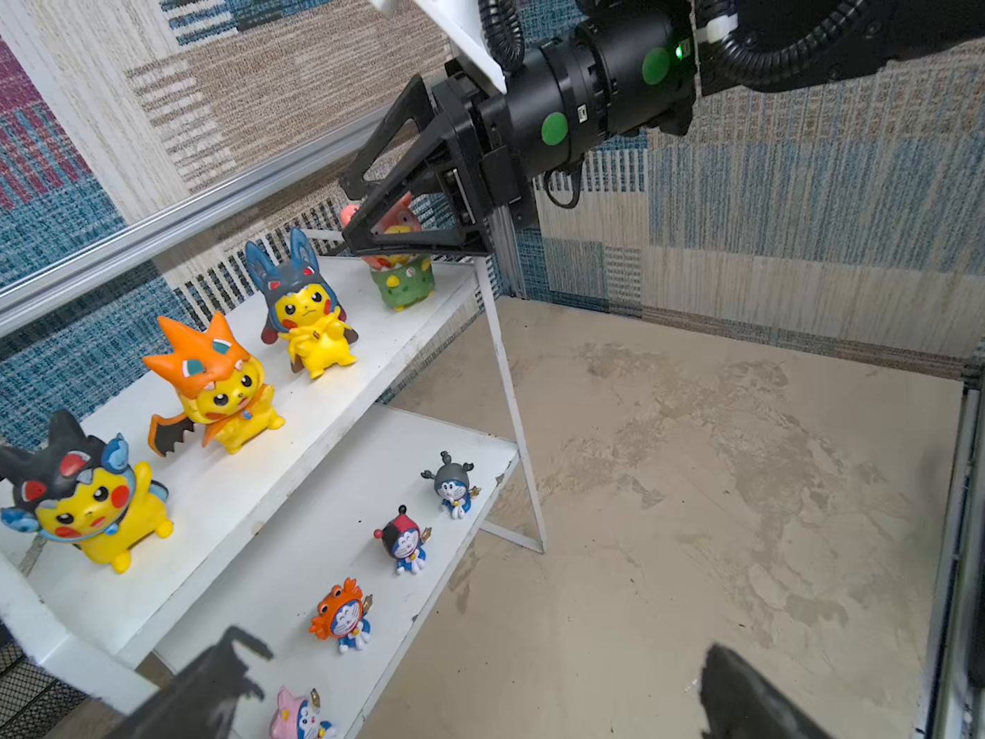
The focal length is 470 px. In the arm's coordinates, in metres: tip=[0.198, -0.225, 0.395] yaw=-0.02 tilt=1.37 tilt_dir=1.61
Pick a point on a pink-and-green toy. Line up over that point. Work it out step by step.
Pink-and-green toy: at (406, 284)
Spot straight below the gripper: below the image
Gap right in the image: about -0.048 m
Gap up in the image: about 0.243 m
Image right, in the arm's axes = (cos(yaw), sin(yaw)) = (cos(-0.02), sin(-0.02)) = (1.000, -0.020)
Image up, in the arm's axes = (-sin(yaw), cos(yaw)) = (0.020, 1.000)
Move = gap right * image right + gap up * image up = -0.048 * (1.000, -0.020) + 0.243 * (0.020, 1.000) = (-0.043, 0.244) m
New position = tip + move = (0.198, -0.225) + (-0.043, 0.244) = (0.155, 0.019) m
Length of the move = sqrt((-0.043)^2 + 0.244^2) = 0.248 m
Lined up before moving (within 0.02 m)? 0.248 >= 0.02, so no
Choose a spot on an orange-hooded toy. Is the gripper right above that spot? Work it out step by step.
Orange-hooded toy: at (214, 391)
Spot straight below the gripper: below the image
Gap right in the image: about -0.120 m
Gap up in the image: about 0.131 m
Image right, in the arm's axes = (cos(yaw), sin(yaw)) = (cos(-0.02), sin(-0.02)) = (1.000, -0.020)
Image up, in the arm's axes = (-sin(yaw), cos(yaw)) = (0.020, 1.000)
Move = gap right * image right + gap up * image up = -0.120 * (1.000, -0.020) + 0.131 * (0.020, 1.000) = (-0.117, 0.133) m
New position = tip + move = (0.198, -0.225) + (-0.117, 0.133) = (0.081, -0.092) m
Length of the move = sqrt((-0.117)^2 + 0.133^2) = 0.177 m
Lined up (within 0.02 m)? 0.177 >= 0.02, so no
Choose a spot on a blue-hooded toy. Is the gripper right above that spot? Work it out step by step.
Blue-hooded toy: at (306, 306)
Spot straight below the gripper: below the image
Gap right in the image: about -0.090 m
Gap up in the image: about 0.189 m
Image right, in the arm's axes = (cos(yaw), sin(yaw)) = (cos(-0.02), sin(-0.02)) = (1.000, -0.020)
Image up, in the arm's axes = (-sin(yaw), cos(yaw)) = (0.020, 1.000)
Move = gap right * image right + gap up * image up = -0.090 * (1.000, -0.020) + 0.189 * (0.020, 1.000) = (-0.086, 0.191) m
New position = tip + move = (0.198, -0.225) + (-0.086, 0.191) = (0.112, -0.034) m
Length of the move = sqrt((-0.086)^2 + 0.191^2) = 0.209 m
Lined up (within 0.02 m)? 0.209 >= 0.02, so no
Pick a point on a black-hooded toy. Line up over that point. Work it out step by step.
Black-hooded toy: at (75, 501)
Spot straight below the gripper: below the image
Gap right in the image: about -0.158 m
Gap up in the image: about 0.080 m
Image right, in the arm's axes = (cos(yaw), sin(yaw)) = (cos(-0.02), sin(-0.02)) = (1.000, -0.020)
Image up, in the arm's axes = (-sin(yaw), cos(yaw)) = (0.020, 1.000)
Move = gap right * image right + gap up * image up = -0.158 * (1.000, -0.020) + 0.080 * (0.020, 1.000) = (-0.156, 0.083) m
New position = tip + move = (0.198, -0.225) + (-0.156, 0.083) = (0.042, -0.142) m
Length of the move = sqrt((-0.156)^2 + 0.083^2) = 0.177 m
Lined up before moving (within 0.02 m)? 0.177 >= 0.02, so no
